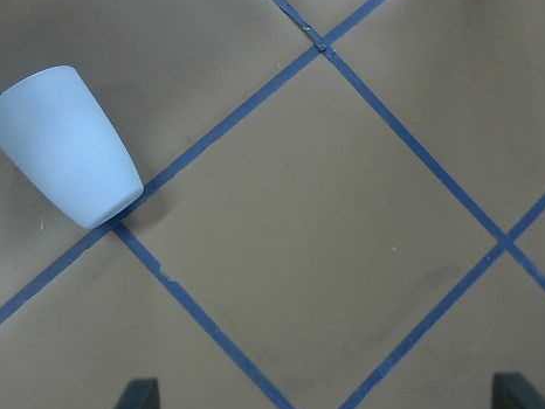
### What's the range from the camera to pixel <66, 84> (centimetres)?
~38.5 centimetres

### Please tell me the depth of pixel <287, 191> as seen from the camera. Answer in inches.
~18.3 inches

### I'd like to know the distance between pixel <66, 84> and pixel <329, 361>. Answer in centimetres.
~29.7 centimetres

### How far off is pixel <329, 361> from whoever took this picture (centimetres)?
~45.2 centimetres

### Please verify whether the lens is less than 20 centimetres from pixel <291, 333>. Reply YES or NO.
NO

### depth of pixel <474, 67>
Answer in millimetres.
~501 millimetres

